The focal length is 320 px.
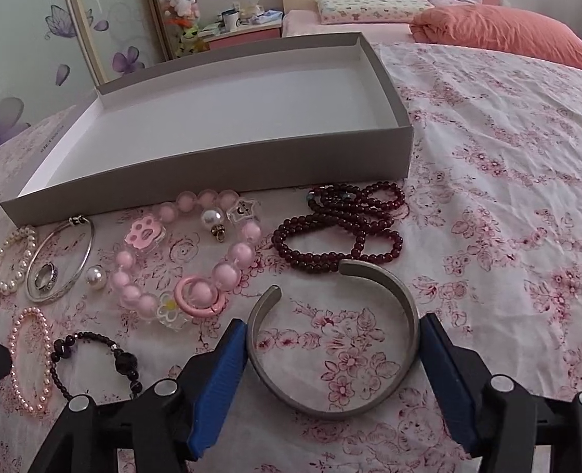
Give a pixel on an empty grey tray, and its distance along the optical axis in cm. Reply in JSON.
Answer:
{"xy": [230, 168], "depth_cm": 16.8}

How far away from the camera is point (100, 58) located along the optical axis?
1233mm

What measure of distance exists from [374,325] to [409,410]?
0.038m

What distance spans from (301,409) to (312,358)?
2.2cm

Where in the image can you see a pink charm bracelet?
(189, 261)

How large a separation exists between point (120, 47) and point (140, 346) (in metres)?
1.903

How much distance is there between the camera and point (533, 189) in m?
0.153

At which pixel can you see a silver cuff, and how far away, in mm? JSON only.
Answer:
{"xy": [334, 334], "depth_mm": 123}

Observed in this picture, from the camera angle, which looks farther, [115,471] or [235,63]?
[235,63]

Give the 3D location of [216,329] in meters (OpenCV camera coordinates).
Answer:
(-0.033, 0.040, 0.133)

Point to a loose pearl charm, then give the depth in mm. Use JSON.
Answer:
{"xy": [95, 277], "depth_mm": 152}

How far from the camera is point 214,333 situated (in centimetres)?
13.2

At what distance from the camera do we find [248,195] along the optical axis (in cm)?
18.3

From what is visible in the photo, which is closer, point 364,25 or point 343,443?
point 343,443

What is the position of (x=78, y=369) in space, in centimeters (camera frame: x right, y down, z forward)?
(-11.1, 6.6, 12.7)

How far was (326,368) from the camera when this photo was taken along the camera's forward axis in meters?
0.115

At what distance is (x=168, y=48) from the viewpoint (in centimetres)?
190.7

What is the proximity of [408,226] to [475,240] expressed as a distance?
35 millimetres

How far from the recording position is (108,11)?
1200 mm

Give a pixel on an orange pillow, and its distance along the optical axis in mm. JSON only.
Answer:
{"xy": [500, 30], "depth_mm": 745}

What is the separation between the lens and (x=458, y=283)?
0.414ft
